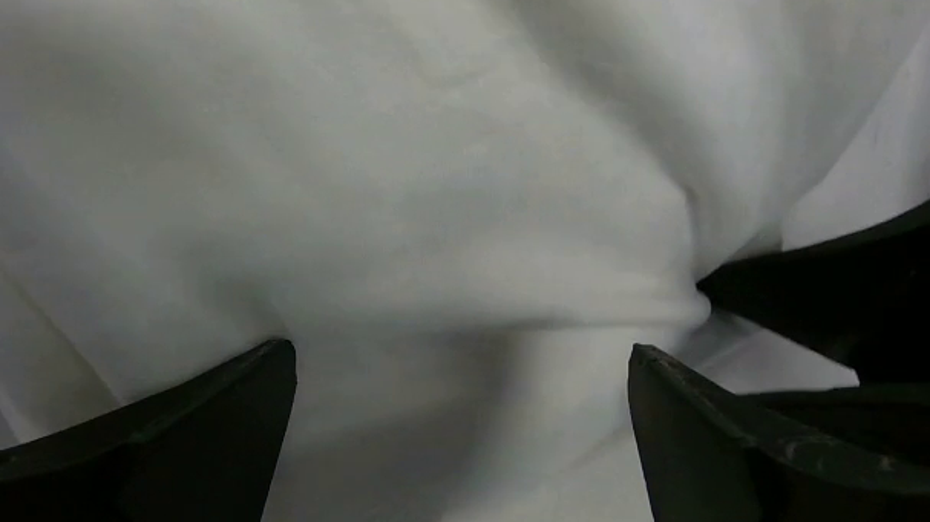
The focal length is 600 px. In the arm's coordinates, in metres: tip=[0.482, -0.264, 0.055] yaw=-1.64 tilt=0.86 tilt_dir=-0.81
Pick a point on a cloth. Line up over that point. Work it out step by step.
Cloth: pixel (445, 152)
Spot straight below the gripper: (403, 327)
Gap right in the picture ≈ 0.014 m
Gap up in the picture ≈ 0.047 m
Picture right, in the arm's axes = (cos(yaw), sin(yaw)) = (cos(-1.64), sin(-1.64)) = (-0.069, -0.998)
Picture up, in the arm's axes = (-sin(yaw), cos(yaw)) = (0.998, -0.069)
Move = gap right × picture right + gap up × picture up = 0.014 × (-0.069, -0.998) + 0.047 × (0.998, -0.069) = (0.046, -0.017) m
Goal = tip + move = (0.482, -0.264) + (0.046, -0.017) = (0.528, -0.281) m
Length of the move = √(0.046² + (-0.017)²) = 0.049 m
Already lined up (within 0.02 m)? 0.049 ≥ 0.02, so no
